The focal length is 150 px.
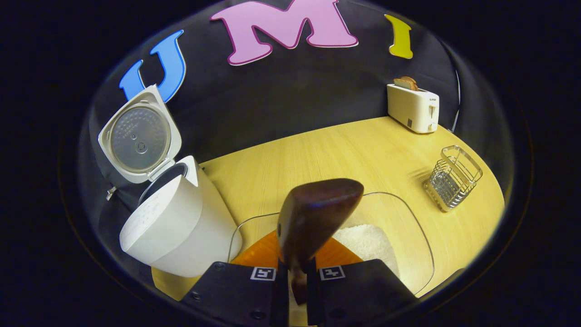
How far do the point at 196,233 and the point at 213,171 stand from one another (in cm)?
43.5

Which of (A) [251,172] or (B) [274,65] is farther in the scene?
(A) [251,172]

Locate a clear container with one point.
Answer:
(408, 227)

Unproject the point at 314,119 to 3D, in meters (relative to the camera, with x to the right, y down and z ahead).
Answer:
(0.081, -0.189, 0.478)

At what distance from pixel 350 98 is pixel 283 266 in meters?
0.527

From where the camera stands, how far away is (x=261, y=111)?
1.352 ft

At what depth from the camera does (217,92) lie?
0.316 m

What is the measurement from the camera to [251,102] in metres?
0.377

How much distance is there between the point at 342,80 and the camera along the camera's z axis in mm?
357

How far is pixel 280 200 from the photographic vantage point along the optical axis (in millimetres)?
328

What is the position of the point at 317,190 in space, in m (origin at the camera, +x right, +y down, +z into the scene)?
(0.011, 0.011, 0.063)

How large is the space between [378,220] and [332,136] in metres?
0.352

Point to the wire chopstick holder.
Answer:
(454,177)

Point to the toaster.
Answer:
(413, 109)

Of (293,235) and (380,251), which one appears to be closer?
(293,235)

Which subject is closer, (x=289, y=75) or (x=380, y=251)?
(x=380, y=251)

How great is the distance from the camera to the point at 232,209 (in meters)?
0.344

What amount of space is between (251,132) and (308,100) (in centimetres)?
22.6

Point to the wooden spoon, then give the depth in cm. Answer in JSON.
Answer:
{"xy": [317, 213], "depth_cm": 5.5}

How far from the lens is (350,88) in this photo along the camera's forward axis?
38.7cm

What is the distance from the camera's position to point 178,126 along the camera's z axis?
1.234 feet
